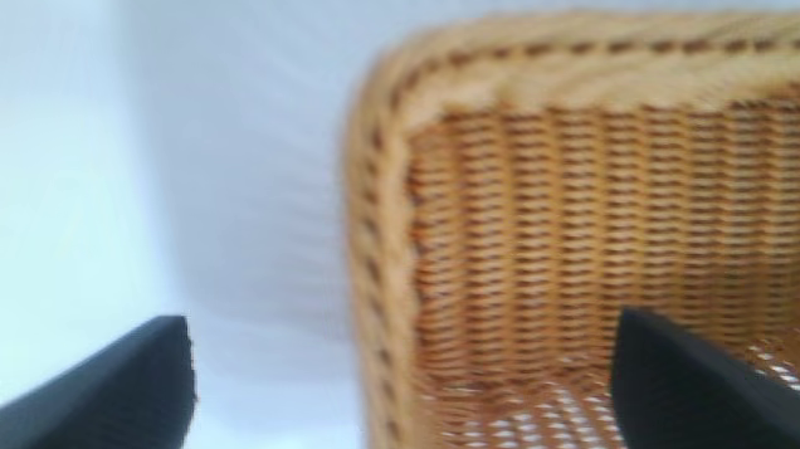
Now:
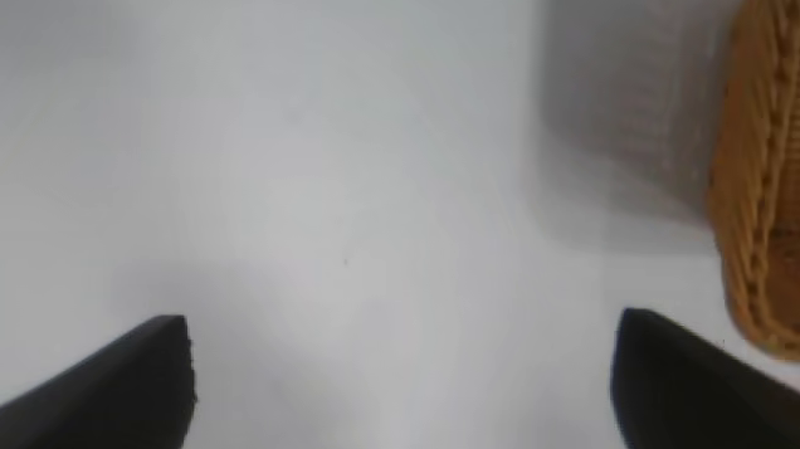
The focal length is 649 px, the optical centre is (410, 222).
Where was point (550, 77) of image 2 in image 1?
[189, 249]
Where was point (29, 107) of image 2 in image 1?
out of view
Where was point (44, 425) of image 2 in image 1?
on the gripper
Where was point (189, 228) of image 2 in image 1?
out of view
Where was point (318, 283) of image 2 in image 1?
out of view
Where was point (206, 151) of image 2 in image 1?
out of view
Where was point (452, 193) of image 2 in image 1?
hidden
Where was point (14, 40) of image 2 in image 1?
out of view
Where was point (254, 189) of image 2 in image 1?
out of view
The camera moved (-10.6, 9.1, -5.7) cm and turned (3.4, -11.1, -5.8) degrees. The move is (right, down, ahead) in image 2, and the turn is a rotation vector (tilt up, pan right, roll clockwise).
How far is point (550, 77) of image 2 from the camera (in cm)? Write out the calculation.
Match in image 1: (189, 249)
Lens distortion: small
Corrected for the turn = (189, 249) rotated by (-3.4, 11.1, 5.8) degrees = (318, 270)
Parallax in x = 318 − 550 = -232 px
Pixels from centre = 318 − 410 = -92 px
Depth = (focal length × move right − pixels from centre × move ahead) ÷ parallax = (649 × (-10.6) − (-92) × (-5.7)) ÷ (-232) = (-6879.4 − 524.4) ÷ (-232) = -7403.8 ÷ (-232) = 31.9 cm
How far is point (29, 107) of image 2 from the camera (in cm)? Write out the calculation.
Match in image 1: out of view, so can't triangulate
Estimated depth ≈ 31.5 cm
